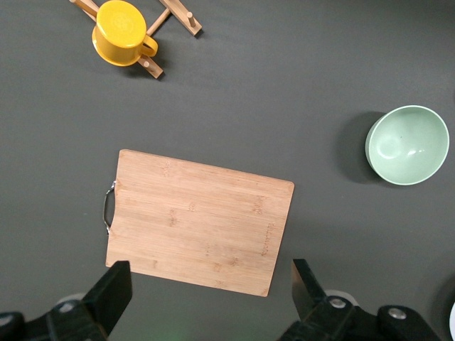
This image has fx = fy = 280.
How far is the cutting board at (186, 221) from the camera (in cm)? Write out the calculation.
Actual span ≈ 32.7 cm
Endpoints: (115, 207), (280, 240)
Span in pixels = sqrt((280 - 115)^2 + (240 - 207)^2) = 168 px
Depth = focal length * actual span / span in pixels = 280 * 32.7 / 168 = 54.5 cm
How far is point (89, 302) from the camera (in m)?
0.113
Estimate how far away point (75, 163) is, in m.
0.529
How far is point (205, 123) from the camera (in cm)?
51.6
